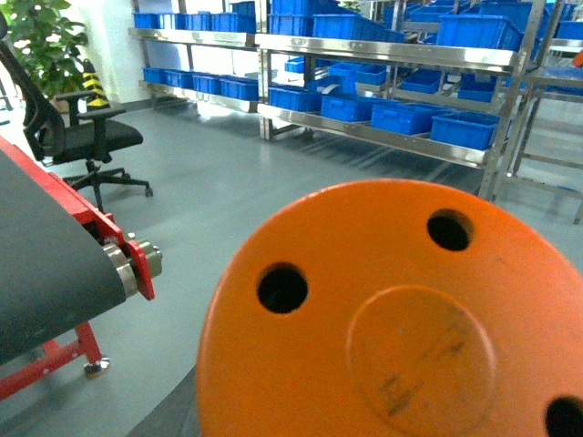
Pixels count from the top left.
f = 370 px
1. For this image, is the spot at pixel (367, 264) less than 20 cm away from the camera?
Yes.
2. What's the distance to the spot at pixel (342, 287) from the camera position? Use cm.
7.2 cm.
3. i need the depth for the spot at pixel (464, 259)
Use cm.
7.4 cm.
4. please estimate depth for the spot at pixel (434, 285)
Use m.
0.071 m.
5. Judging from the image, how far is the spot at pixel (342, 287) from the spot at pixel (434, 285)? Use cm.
1.8 cm.
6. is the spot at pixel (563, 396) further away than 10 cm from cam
No.
